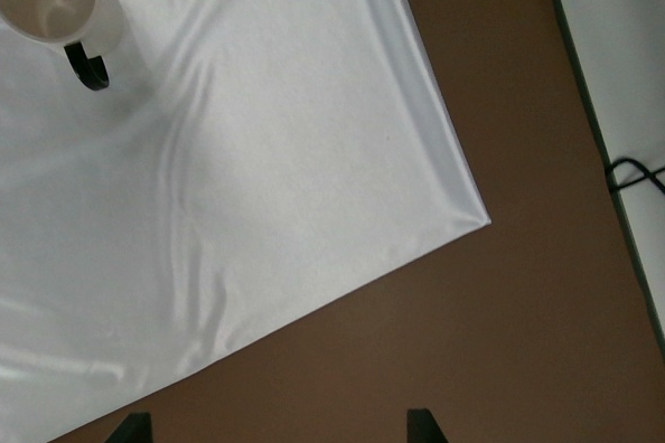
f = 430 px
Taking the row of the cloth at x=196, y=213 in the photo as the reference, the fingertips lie below it.
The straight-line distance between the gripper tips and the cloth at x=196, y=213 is 15 in.
